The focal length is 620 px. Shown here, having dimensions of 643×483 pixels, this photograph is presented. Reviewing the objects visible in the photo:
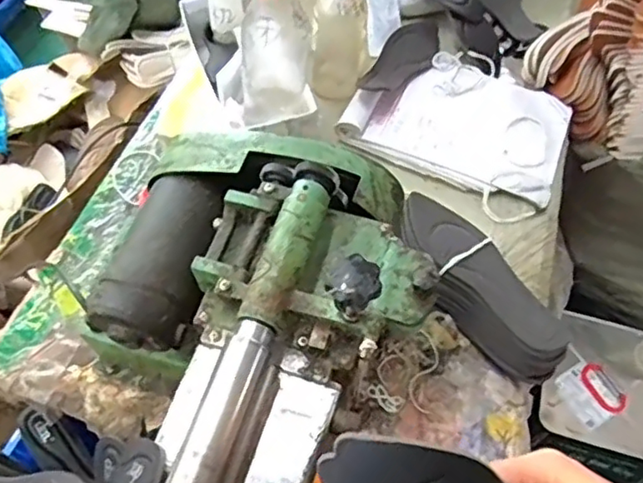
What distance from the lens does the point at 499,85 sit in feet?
3.137

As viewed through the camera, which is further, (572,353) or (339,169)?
(572,353)

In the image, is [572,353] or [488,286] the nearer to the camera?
[488,286]

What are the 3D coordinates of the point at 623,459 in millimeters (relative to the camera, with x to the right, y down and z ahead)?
(503, 363, 1031)

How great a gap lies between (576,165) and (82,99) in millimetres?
1061

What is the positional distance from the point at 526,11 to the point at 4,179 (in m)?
1.040

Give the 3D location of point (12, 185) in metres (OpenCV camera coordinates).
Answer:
(-0.614, -0.112, 1.229)

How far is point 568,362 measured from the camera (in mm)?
1085

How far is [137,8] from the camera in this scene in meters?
1.241

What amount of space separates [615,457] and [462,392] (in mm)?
510

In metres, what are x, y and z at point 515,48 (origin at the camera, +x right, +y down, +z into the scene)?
(0.315, -0.314, 1.007)

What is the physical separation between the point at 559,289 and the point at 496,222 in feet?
1.061

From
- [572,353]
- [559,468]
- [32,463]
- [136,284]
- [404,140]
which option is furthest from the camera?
[572,353]

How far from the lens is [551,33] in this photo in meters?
0.924

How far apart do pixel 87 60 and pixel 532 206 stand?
3.492 ft

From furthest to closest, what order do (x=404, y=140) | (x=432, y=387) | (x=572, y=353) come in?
(x=572, y=353) → (x=404, y=140) → (x=432, y=387)

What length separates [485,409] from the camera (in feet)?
2.276

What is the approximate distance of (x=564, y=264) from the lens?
1.083m

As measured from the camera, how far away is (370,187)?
57.0 cm

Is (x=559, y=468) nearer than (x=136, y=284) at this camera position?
Yes

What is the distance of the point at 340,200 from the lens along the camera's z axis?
0.573 meters

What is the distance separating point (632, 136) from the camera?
89.6 cm

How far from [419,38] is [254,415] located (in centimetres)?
69.2
